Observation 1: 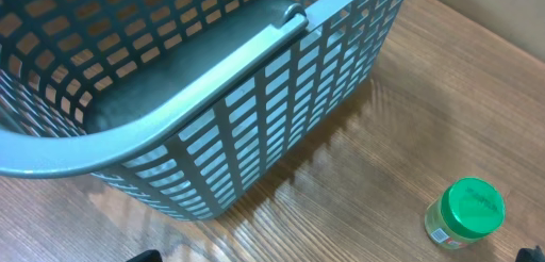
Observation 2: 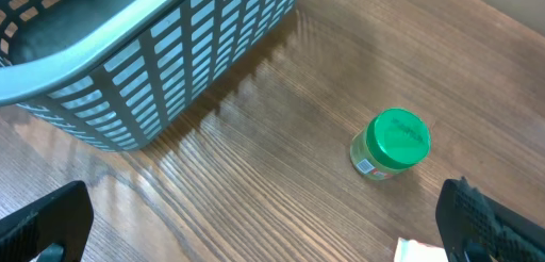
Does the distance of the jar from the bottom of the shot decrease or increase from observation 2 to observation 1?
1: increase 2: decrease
2
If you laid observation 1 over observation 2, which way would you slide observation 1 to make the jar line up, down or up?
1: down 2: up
2
